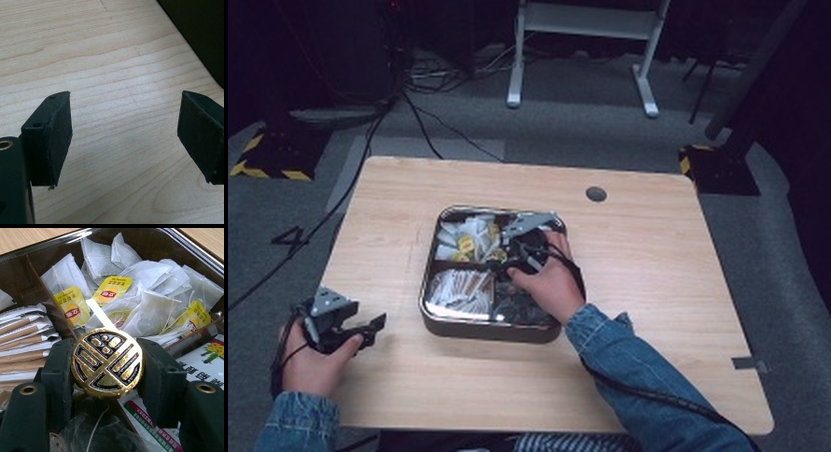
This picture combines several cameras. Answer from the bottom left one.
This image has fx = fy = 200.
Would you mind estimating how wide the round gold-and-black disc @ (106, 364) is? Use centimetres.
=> Something like 3.1 centimetres.
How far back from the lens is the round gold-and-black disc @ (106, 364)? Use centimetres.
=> Its depth is about 8.3 centimetres.
